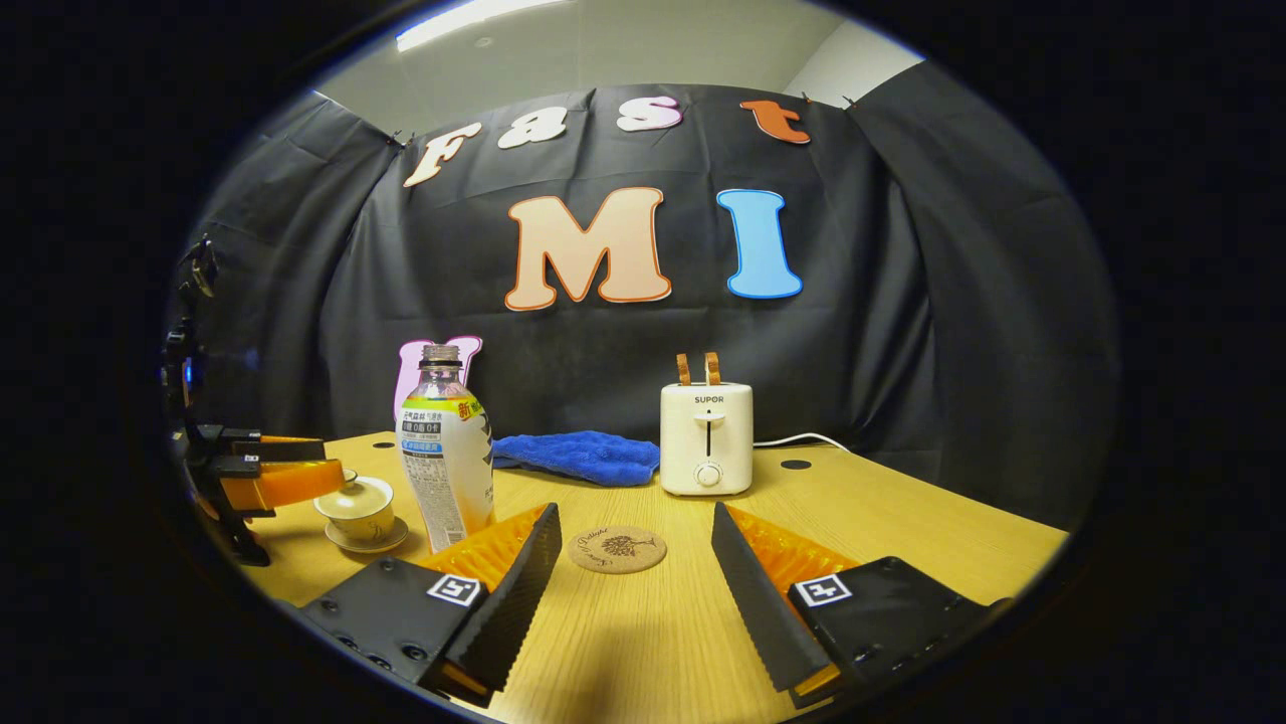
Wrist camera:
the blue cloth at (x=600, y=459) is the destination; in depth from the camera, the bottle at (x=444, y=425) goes farther
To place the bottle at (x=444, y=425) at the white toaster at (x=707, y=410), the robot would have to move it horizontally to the right in the image.
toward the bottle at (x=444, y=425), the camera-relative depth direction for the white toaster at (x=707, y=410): closer
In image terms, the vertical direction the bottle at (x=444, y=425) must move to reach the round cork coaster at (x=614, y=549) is down.
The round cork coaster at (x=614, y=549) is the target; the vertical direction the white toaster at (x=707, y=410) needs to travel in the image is down.
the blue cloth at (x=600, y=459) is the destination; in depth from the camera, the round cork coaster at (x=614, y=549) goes farther
